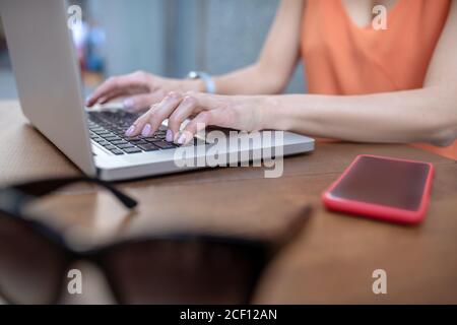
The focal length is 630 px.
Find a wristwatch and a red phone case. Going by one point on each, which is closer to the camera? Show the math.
Wristwatch: pixel (204, 79), depth ≈ 89.5 cm
Red phone case: pixel (376, 207), depth ≈ 45.6 cm
Comparison: 45.6 < 89.5
Closer to the camera: red phone case
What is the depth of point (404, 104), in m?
0.651
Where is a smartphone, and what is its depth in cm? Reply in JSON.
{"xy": [383, 189], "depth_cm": 48.1}
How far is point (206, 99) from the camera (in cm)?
60.3
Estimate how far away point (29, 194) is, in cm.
47.2
